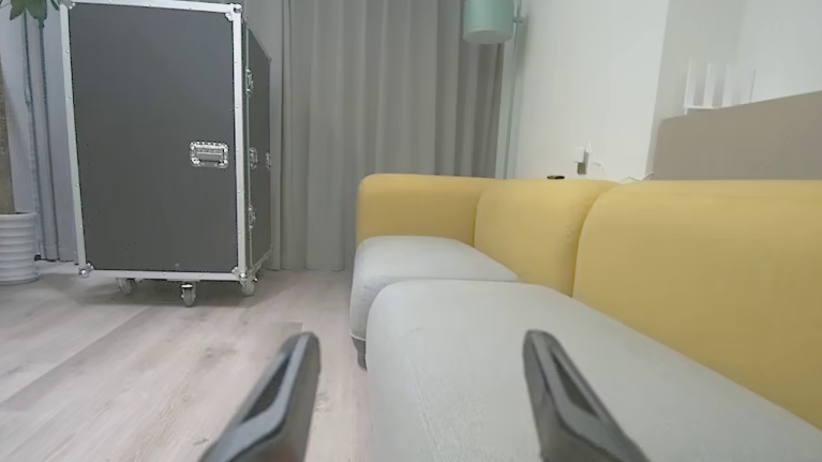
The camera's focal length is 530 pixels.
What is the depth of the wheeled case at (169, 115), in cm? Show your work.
Real span ≈ 118.0 cm
Edge pixels: (163, 0), (180, 281)
Span in the image = √((180 − 163)² + (281 − 0)²) = 282 px
Distance = focal length × real span ÷ span in the image = 530 × 118.0 ÷ 282 = 221.8 cm
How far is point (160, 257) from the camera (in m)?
2.351
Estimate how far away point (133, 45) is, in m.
2.142
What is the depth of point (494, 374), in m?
0.769
